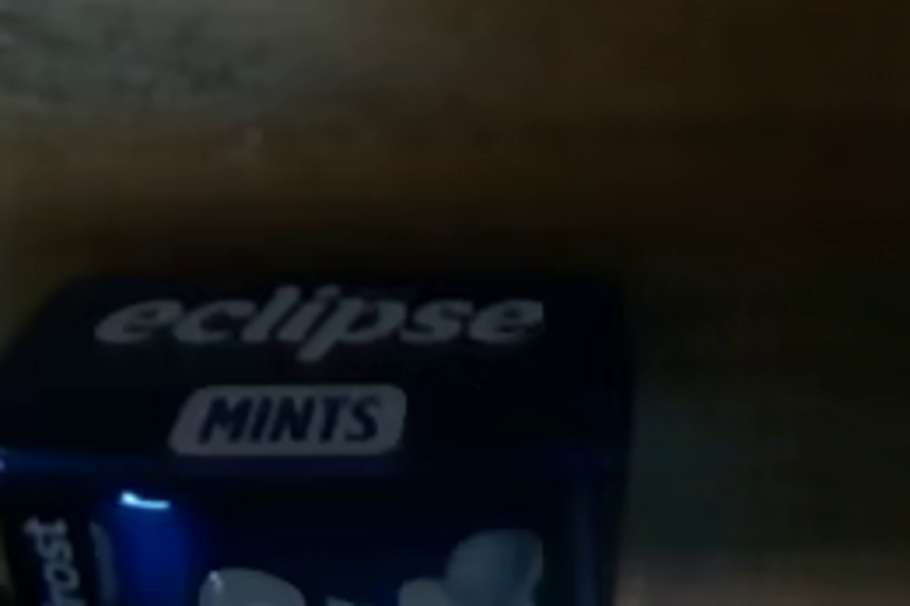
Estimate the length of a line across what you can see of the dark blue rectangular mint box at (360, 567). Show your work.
True span ~ 3.7 cm
Edge pixels: (12, 567), (614, 567)
Span in the image = 614 - 12 = 602 px
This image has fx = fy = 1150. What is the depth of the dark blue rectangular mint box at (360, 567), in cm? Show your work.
Depth = focal length * true span / span in the image = 1150 * 3.7 / 602 = 7.1 cm
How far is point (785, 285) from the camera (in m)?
0.086
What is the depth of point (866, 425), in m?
0.092
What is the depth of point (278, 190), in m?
0.081
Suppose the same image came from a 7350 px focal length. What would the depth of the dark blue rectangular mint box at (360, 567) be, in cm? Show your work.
Depth = focal length * true span / span in the image = 7350 * 3.7 / 602 = 45.2 cm
